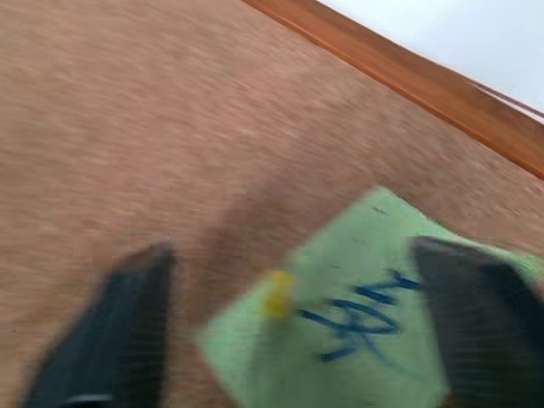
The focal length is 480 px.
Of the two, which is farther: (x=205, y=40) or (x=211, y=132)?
(x=205, y=40)

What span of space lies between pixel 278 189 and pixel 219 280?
34 millimetres

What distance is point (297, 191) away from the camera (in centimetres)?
13.9

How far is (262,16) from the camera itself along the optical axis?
0.190 meters

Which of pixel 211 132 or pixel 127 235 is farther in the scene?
pixel 211 132

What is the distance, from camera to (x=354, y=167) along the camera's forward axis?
144 mm

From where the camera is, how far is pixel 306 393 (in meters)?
0.104

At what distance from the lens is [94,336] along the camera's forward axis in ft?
0.219

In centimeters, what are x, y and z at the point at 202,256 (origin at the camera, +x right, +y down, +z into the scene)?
(-1.9, 1.4, 12.6)

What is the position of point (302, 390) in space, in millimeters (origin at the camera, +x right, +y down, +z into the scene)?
(7, 42, 105)

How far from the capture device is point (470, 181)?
0.141 metres

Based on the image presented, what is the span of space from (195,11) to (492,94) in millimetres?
117

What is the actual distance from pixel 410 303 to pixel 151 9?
155mm

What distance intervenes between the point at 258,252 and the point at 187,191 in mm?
30

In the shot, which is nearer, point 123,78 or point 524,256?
point 524,256

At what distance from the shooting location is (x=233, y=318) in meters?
0.115

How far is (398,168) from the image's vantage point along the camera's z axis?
144mm

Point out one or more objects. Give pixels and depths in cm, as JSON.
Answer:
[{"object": "yellow pushpin", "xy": [279, 292], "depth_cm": 11.9}, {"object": "green note", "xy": [374, 363], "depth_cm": 10.9}]
